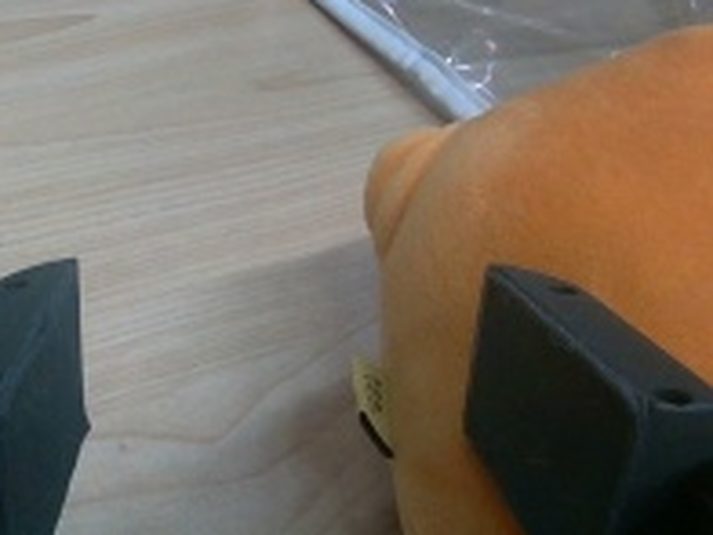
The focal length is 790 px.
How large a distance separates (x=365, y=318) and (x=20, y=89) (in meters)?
0.124

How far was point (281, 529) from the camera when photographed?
15.2 cm

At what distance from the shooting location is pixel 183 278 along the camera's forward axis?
18.9 cm

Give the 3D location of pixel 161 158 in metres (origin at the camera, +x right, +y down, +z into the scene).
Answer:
(-0.054, -0.030, 0.216)

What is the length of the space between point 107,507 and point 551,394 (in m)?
0.094

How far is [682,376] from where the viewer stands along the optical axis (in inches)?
3.16

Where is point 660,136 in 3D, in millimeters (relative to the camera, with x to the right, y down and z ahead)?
(43, -19, 125)

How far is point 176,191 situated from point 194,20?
8.6 cm

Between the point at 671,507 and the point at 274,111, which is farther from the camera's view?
the point at 274,111

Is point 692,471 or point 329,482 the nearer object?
point 692,471

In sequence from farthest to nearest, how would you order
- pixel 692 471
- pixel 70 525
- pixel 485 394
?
pixel 70 525, pixel 485 394, pixel 692 471

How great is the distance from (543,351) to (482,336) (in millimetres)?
14

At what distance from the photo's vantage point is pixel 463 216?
11.7 cm

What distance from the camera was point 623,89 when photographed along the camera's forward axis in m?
0.133

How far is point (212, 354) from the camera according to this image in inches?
6.92

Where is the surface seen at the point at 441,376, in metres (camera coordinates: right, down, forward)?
(0.011, 0.015, 0.113)

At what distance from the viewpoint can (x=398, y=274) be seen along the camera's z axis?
12.9 cm

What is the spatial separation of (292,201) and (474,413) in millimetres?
122

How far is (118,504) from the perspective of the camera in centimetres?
14.6

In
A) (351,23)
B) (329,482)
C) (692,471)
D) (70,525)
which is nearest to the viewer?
(692,471)

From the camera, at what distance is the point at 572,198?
0.352 feet

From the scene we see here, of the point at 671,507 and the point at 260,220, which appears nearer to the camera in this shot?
the point at 671,507
